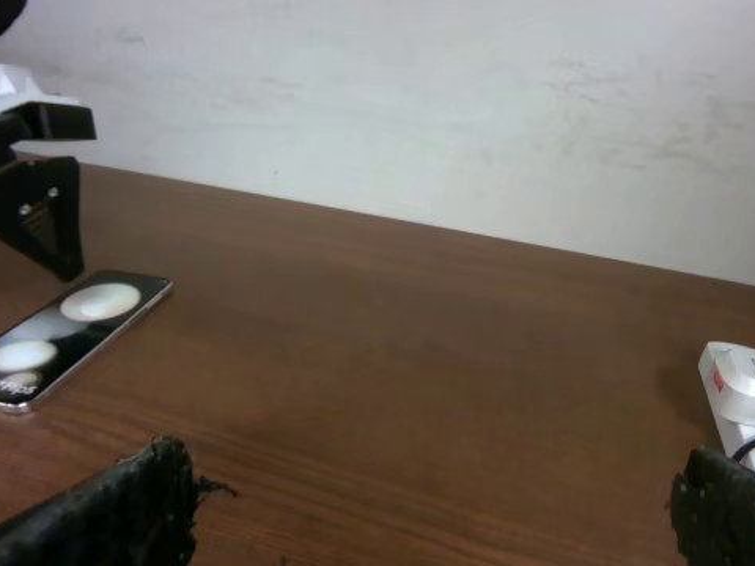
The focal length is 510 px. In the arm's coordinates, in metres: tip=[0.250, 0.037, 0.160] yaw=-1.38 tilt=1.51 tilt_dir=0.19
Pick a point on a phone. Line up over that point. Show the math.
Phone: at (10, 374)
Spot straight below the gripper: below the picture
Gap right in the picture ≈ -0.275 m
Gap up in the picture ≈ 0.196 m
Picture right, in the arm's axes = (cos(yaw), sin(yaw)) = (cos(-1.38), sin(-1.38)) = (0.190, -0.982)
Picture up, in the arm's axes = (-sin(yaw), cos(yaw)) = (0.982, 0.190)
Move = gap right · picture right + gap up · picture up = -0.275 · (0.190, -0.982) + 0.196 · (0.982, 0.190) = (0.140, 0.307) m
Target = tip + move = (0.250, 0.037) + (0.140, 0.307) = (0.390, 0.344) m
Distance to move = √(0.140² + 0.307²) = 0.337 m
Lined up before the move (within 0.02 m)? 0.337 ≥ 0.02, so no
